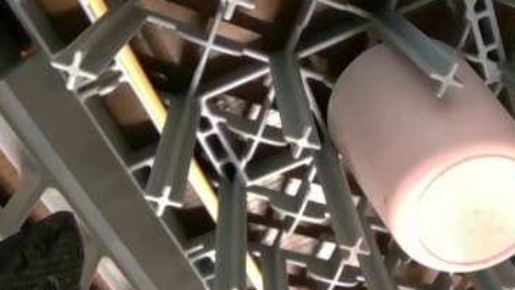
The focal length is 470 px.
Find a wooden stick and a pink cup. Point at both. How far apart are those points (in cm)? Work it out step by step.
Wooden stick: pixel (138, 76), depth: about 22.0 cm
Pink cup: pixel (443, 161), depth: about 15.0 cm
Gap across the image: about 12.6 cm
Depth gap = 22.0 - 15.0 = 7.0 cm
Total distance = sqrt(gap across the image^2 + depth gap^2) = sqrt(12.6^2 + 7.0^2) = 14.4 cm
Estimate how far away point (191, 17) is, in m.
0.233
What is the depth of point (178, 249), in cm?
25.9
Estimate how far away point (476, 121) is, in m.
0.157
